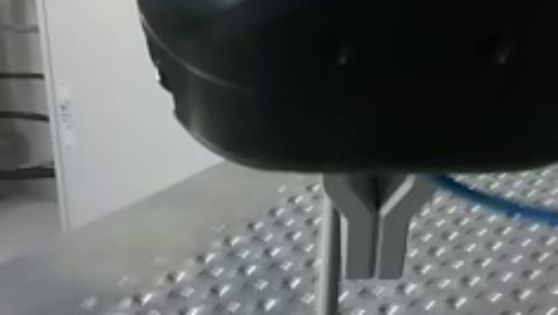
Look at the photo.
the thin post at column 325, row 280 z-depth (m)	0.23
pixel column 445, row 230 z-depth (m)	0.33
distance the thin post at column 325, row 280 to pixel column 121, row 152 (m)	1.44
pixel column 121, row 138 camera distance (m)	1.61
pixel column 296, row 249 distance from pixel column 445, row 230 (m)	0.07
pixel column 76, row 214 minus pixel column 296, row 249 depth (m)	1.44
